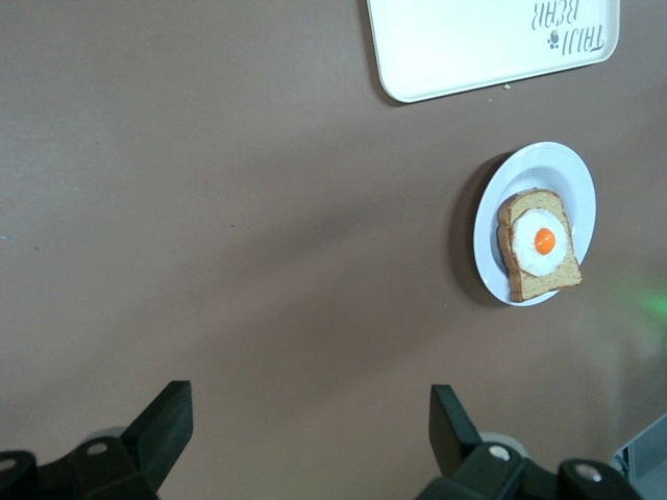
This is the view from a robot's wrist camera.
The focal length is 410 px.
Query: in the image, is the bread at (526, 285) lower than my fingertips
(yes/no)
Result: No.
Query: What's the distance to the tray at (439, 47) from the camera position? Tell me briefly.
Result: Looks like 0.460 meters.
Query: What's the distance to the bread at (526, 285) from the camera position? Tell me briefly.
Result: Looks like 0.527 meters.
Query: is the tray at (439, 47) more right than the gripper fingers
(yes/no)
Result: Yes
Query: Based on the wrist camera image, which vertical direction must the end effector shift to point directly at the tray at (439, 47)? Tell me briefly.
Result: Should be up.
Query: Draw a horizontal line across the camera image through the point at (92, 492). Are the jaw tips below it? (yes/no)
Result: No.
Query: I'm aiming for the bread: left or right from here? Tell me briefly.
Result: My answer: right.
